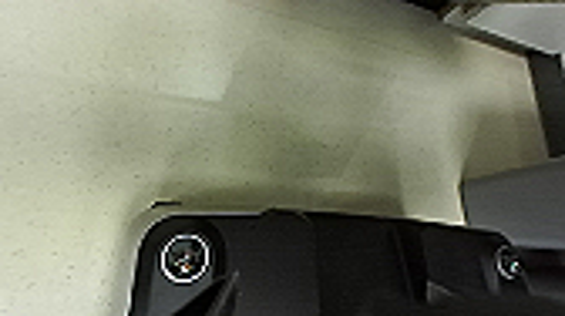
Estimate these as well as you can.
The distance between the camera and point x=482, y=163 comes out to 41 inches.
In this photo, of point x=243, y=28 and point x=509, y=122, the one closer to the camera is point x=243, y=28.
Taking depth into account, point x=509, y=75 and point x=243, y=28 are 43 inches apart.
From the look of it, point x=506, y=102 is 46 inches from the camera.
Of the two, point x=509, y=75 and point x=132, y=189, the one nearest the camera is point x=132, y=189.
The camera sees point x=378, y=179 at a depth of 34 inches.
The 3D distance between point x=378, y=179 and point x=482, y=163 comes to 18 inches.
The real-world distance between point x=506, y=102 and point x=132, y=189 is approximately 51 inches.
